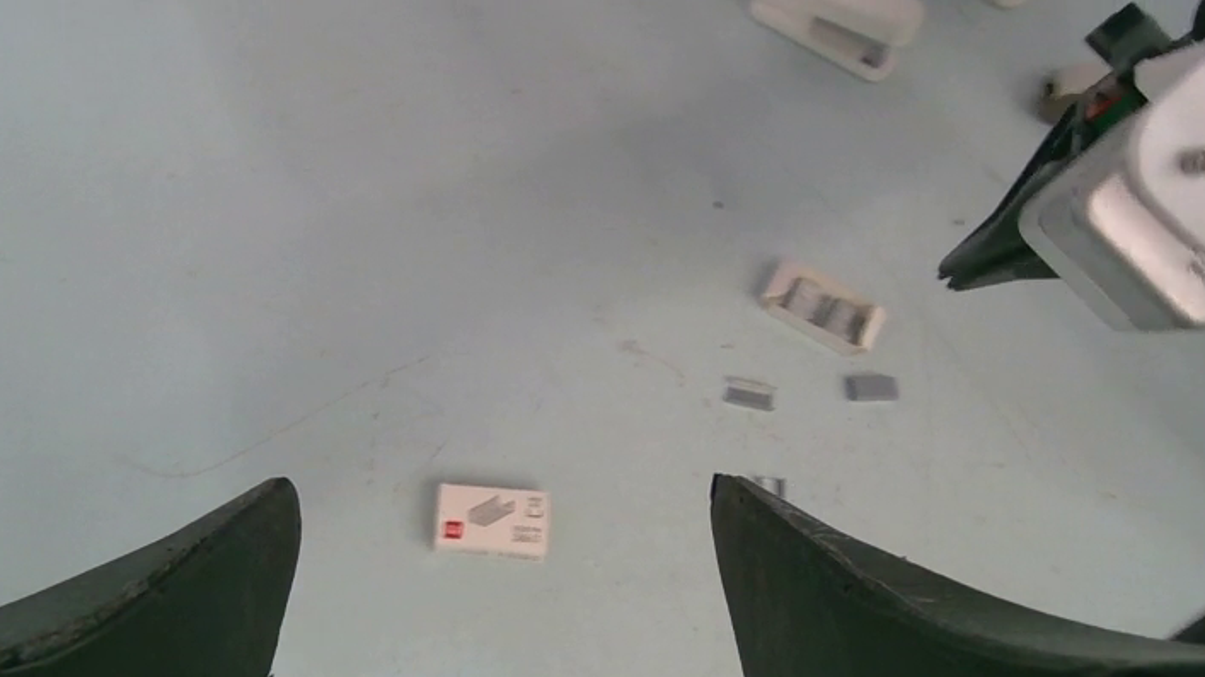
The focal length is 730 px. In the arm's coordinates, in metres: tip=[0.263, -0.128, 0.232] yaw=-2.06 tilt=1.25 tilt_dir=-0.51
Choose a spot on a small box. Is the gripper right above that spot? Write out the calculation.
Small box: at (490, 519)
Going straight down, the gripper lands at: (475, 604)
Error right in the picture: about 0.007 m
Error up in the picture: about 0.039 m
Picture right, in the arm's axes = (cos(yaw), sin(yaw)) = (cos(-2.06), sin(-2.06)) = (-0.470, -0.883)
Picture up, in the arm's axes = (-sin(yaw), cos(yaw)) = (0.883, -0.470)
Move = error right * picture right + error up * picture up = 0.007 * (-0.470, -0.883) + 0.039 * (0.883, -0.470) = (0.031, -0.025) m
Goal = tip + move = (0.263, -0.128) + (0.031, -0.025) = (0.294, -0.153) m
Distance to move = sqrt(0.031^2 + (-0.025)^2) = 0.040 m
Lined up (within 0.02 m)? 0.040 >= 0.02, so no
